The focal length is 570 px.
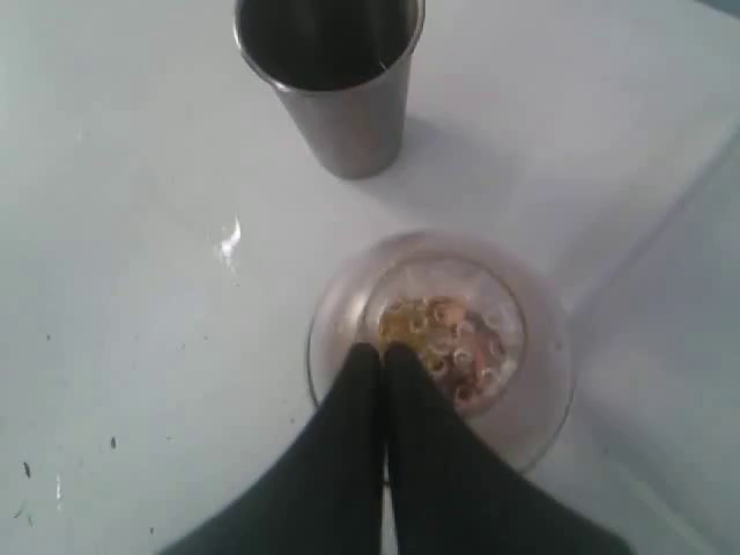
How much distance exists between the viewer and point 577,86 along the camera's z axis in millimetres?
384

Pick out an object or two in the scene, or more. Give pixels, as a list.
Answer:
- steel tumbler [334,82]

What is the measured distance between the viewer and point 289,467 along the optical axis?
72 mm

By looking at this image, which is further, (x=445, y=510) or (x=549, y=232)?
(x=549, y=232)

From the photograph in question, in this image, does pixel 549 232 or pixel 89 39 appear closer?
pixel 549 232

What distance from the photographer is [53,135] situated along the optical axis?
1.334 ft

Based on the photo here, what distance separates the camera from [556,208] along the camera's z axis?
14.13 inches

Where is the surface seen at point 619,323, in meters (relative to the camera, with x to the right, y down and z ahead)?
(0.145, 0.040, 0.332)

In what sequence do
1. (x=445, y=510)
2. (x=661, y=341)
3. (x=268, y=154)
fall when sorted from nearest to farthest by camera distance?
(x=445, y=510) < (x=661, y=341) < (x=268, y=154)

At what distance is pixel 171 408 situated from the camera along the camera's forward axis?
0.340 m

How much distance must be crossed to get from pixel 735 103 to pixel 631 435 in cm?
22.2

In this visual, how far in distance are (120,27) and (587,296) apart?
383 millimetres

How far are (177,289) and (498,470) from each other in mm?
320

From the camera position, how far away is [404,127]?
0.373 m

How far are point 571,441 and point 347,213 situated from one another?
188 mm

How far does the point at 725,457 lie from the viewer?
1.004 feet

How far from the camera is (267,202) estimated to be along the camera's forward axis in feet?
1.236

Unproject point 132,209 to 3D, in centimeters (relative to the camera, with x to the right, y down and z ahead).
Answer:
(-15.8, -2.9, 38.4)
